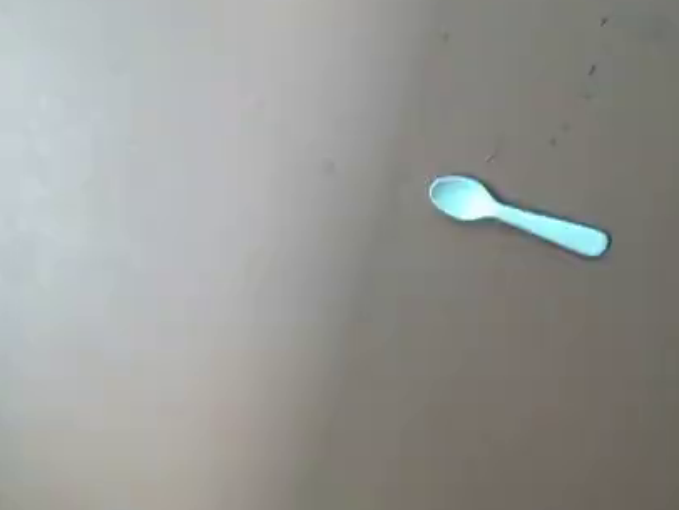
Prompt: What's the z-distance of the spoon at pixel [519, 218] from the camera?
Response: 53.5 cm

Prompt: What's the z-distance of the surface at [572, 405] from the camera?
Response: 57.4 cm

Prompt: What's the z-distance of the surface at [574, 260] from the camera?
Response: 54.0 cm

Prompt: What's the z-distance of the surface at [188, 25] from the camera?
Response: 51.7 cm

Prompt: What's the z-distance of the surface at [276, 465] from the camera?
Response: 61.6 cm

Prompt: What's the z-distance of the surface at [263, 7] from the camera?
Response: 50.9 cm

